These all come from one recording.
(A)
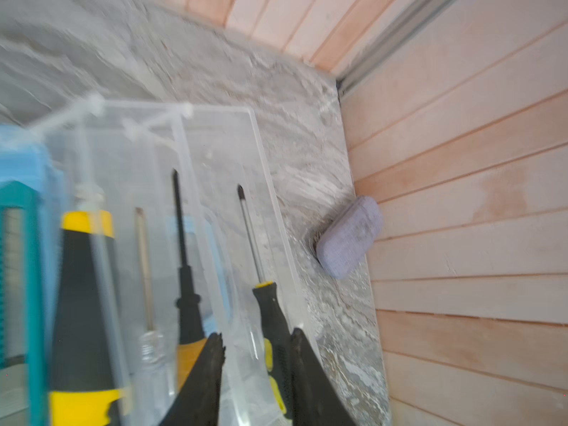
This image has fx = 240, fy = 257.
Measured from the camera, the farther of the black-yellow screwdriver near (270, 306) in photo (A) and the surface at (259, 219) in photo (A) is the surface at (259, 219) in photo (A).
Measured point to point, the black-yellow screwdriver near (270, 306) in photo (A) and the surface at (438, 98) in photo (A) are 429 mm apart.
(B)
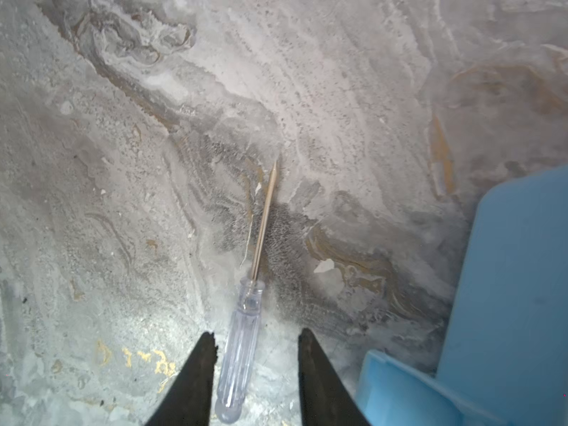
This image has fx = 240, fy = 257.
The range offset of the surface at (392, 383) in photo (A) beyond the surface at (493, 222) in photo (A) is 92 mm.
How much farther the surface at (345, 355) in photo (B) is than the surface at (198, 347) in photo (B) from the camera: 59 mm.
